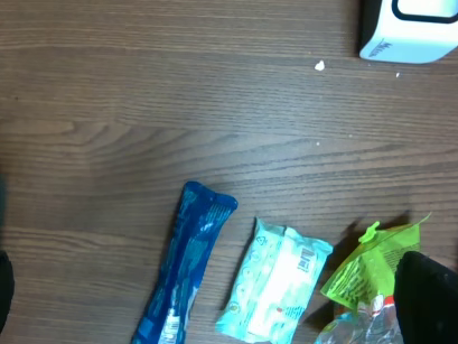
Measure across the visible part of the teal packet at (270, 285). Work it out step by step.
Physical span ≈ 7.5 cm
Endpoints: (238, 273), (308, 300)
Span in pixels = √((308 - 238)² + (300 - 273)²) = 75 px
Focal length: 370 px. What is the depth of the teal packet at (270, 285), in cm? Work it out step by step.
Depth = focal length · physical span / span in pixels = 370 · 7.5 / 75 = 37.0 cm
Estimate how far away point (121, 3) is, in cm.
42.6
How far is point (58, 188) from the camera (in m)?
0.413
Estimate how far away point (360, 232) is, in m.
0.404
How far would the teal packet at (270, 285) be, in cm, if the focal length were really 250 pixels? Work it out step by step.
Depth = focal length · physical span / span in pixels = 250 · 7.5 / 75 = 25.0 cm
